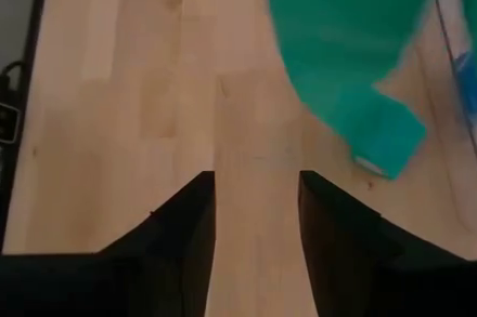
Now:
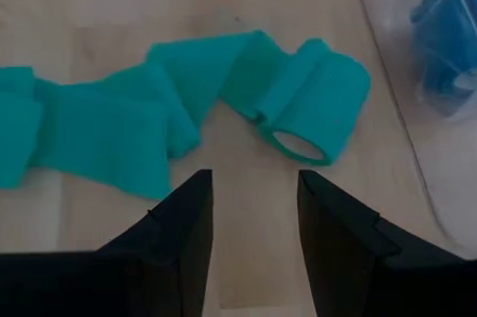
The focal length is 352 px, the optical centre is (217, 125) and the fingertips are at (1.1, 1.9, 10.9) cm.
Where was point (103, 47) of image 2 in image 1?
[236, 88]
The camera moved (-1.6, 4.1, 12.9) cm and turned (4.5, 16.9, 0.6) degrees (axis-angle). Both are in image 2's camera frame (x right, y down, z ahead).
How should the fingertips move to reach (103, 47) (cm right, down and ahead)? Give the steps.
Same point in image 1: (236, 88)
Lens distortion: small
With the camera's turn undone = (236, 88) rotated by (-4.5, -16.9, -0.6) degrees = (130, 116)
Parallax in y = 116 - 47 = 69 px
Pixels from centre = 116 - 125 = -9 px
Depth = (focal length * move down - pixels from centre * move ahead) / parallax = (352 * 4.1 - (-9) * 12.9) / 69 = (1443.2 - (-116.1)) / 69 = 1559.3 / 69 = 22.6 cm
Right of the camera = (x - centre x) * depth / focal length = (103 - 217) * 22.6 / 352 = -7.3 cm
Down from the camera = (y - centre y) * depth / focal length = (47 - 125) * 22.6 / 352 = -5.0 cm
From the fingertips = (right, down, depth) - fingertips = (-7.3, -5.0, 22.6) - (1.1, 1.9, 10.9) = (-8.4, -6.9, 11.7) cm
Would the fingertips close on that exact spot? no
